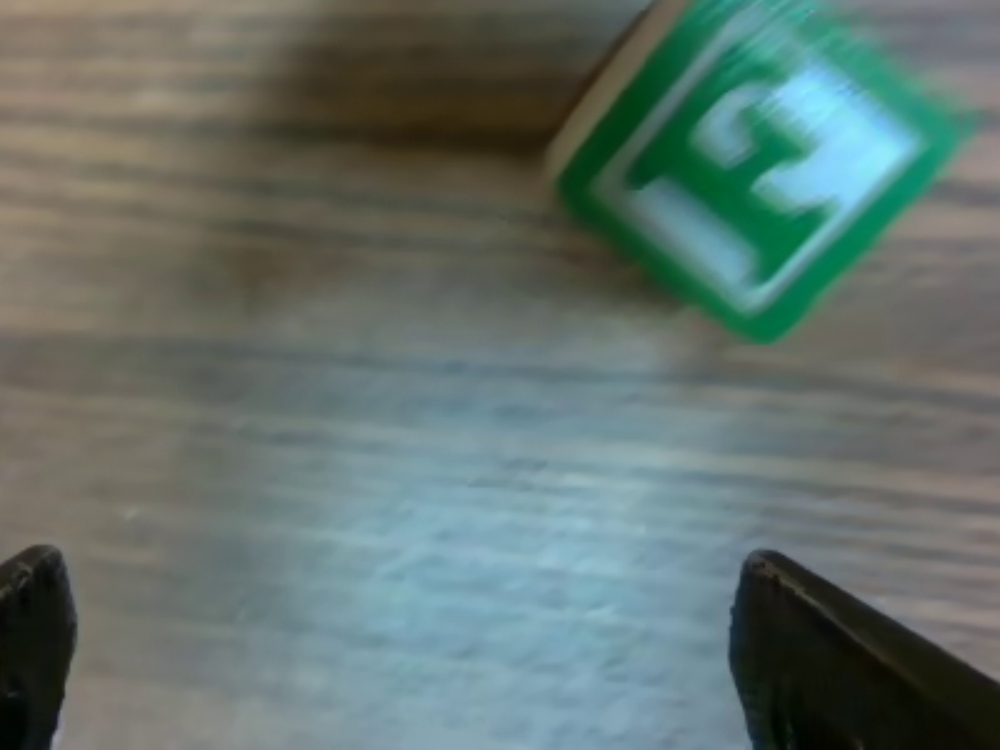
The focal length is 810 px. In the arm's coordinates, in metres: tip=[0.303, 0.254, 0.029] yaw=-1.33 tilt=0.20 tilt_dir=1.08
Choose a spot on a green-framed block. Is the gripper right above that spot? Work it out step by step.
Green-framed block: pixel (756, 148)
Spot straight below the gripper: (431, 448)
Gap right in the picture ≈ 0.035 m
Gap up in the picture ≈ 0.051 m
Picture right, in the arm's axes = (cos(yaw), sin(yaw)) = (cos(-1.33), sin(-1.33)) = (0.238, -0.971)
Picture up, in the arm's axes = (-sin(yaw), cos(yaw)) = (0.971, 0.238)
Move = gap right × picture right + gap up × picture up = 0.035 × (0.238, -0.971) + 0.051 × (0.971, 0.238) = (0.058, -0.022) m
Goal = tip + move = (0.303, 0.254) + (0.058, -0.022) = (0.361, 0.232) m
Length of the move = √(0.058² + (-0.022)²) = 0.062 m
Lined up (within 0.02 m)? 0.062 ≥ 0.02, so no
